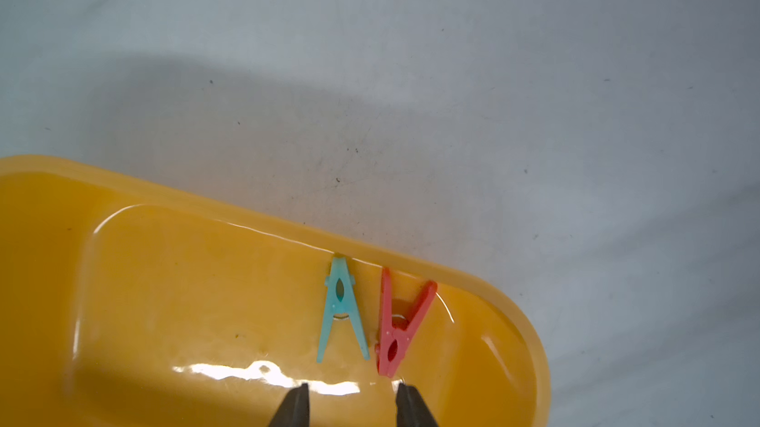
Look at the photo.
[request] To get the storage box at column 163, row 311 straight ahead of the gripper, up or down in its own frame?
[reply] down
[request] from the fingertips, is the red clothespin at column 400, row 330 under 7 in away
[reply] yes
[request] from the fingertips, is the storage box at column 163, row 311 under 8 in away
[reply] yes
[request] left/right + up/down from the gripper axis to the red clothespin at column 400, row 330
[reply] 0.9 in right / 1.3 in down
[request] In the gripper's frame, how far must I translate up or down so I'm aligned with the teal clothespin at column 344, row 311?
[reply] 1.0 in down
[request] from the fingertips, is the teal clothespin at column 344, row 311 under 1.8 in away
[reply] no
